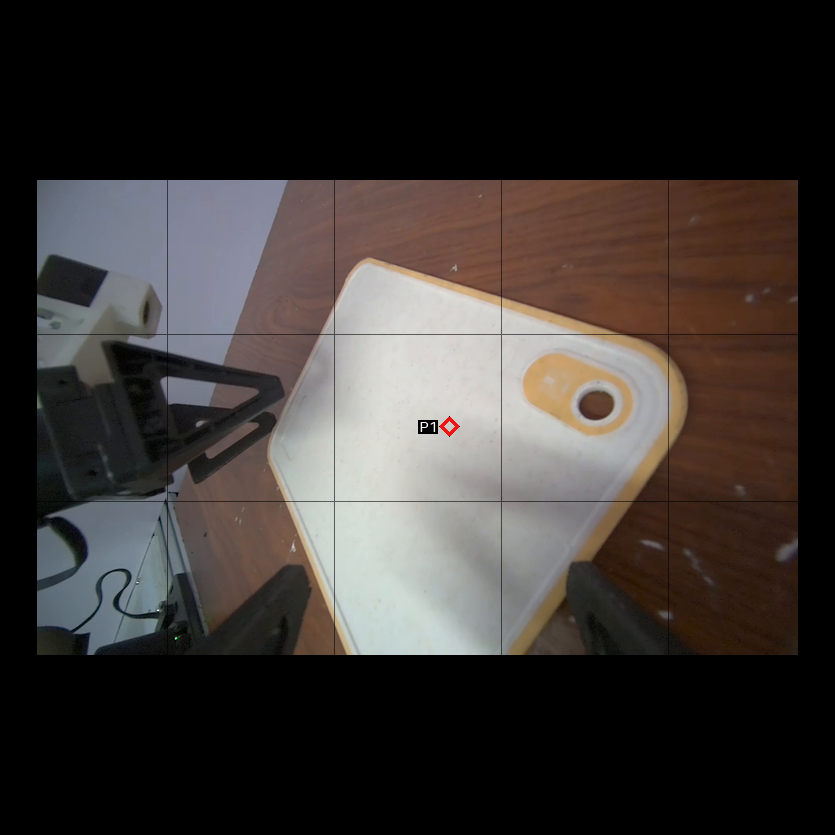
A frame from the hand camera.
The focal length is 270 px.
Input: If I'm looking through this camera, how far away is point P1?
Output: 5.8 in.
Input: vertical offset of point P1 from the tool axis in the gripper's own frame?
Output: Up by 0.7 in.
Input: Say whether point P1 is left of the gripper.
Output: No.
